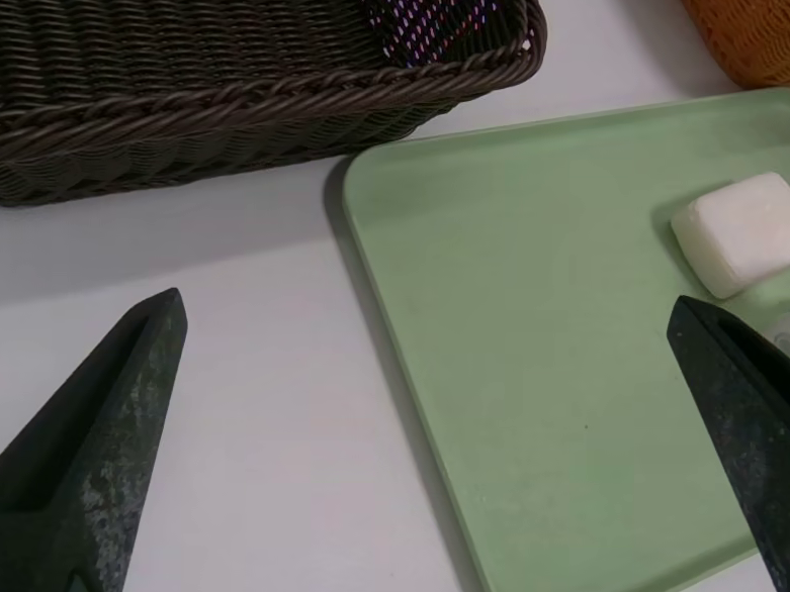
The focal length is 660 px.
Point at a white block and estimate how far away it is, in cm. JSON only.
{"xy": [745, 229], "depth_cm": 38.2}
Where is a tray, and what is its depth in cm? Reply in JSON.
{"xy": [521, 255], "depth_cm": 37.1}
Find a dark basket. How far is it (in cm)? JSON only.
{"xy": [63, 83], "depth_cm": 33.0}
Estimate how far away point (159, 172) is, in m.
0.316
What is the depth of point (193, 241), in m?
0.329
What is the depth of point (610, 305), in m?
0.373
